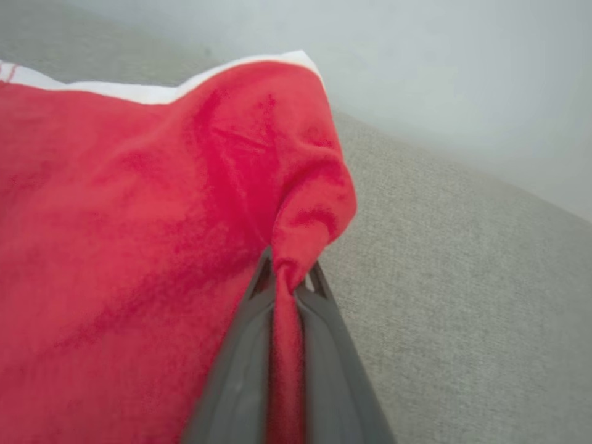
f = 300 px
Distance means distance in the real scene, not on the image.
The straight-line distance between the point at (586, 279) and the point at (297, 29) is 13.9 inches.
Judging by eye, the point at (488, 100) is 13.1 inches from the camera.
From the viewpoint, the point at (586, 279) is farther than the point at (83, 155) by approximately 2.2 inches.
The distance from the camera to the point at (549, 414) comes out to 5.8 inches.
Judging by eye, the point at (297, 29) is 13.4 inches from the camera.
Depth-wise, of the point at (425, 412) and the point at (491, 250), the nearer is the point at (425, 412).
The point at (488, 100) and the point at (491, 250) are 8.4 inches apart.
